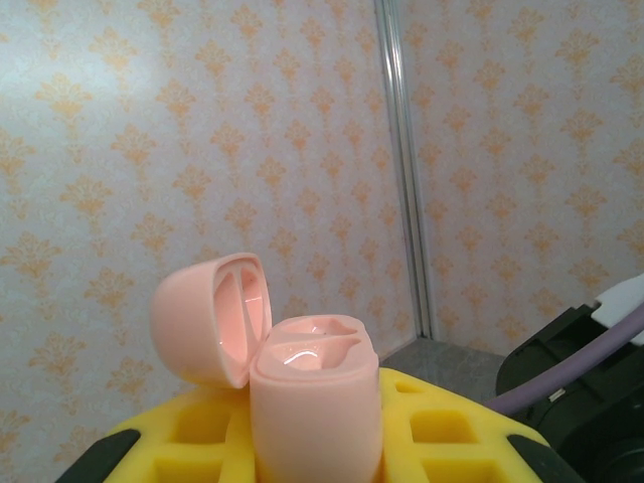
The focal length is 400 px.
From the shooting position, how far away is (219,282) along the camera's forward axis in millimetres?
72

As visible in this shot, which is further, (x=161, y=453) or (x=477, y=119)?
(x=477, y=119)

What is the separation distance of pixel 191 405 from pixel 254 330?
0.057 feet

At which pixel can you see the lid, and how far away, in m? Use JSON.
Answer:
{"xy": [211, 317], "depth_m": 0.062}

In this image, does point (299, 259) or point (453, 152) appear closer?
point (299, 259)

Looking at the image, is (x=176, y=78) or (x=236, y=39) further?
(x=236, y=39)

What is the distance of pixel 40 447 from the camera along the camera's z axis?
0.470 m

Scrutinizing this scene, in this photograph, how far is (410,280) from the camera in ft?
3.038

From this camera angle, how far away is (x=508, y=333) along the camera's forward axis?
0.801 meters

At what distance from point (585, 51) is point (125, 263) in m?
0.755

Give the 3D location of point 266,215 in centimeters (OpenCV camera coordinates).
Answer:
(-8.7, -4.5, 67.4)

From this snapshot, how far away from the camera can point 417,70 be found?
0.831m

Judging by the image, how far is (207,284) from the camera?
65 millimetres

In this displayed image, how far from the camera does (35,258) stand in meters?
0.467

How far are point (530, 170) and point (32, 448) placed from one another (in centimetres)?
84.6

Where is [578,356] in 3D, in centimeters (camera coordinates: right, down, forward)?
(10.8, 4.7, 16.3)

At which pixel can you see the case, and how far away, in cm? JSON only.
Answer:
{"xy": [314, 397], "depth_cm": 5.3}

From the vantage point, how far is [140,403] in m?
0.543

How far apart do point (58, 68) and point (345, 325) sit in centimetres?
56.2
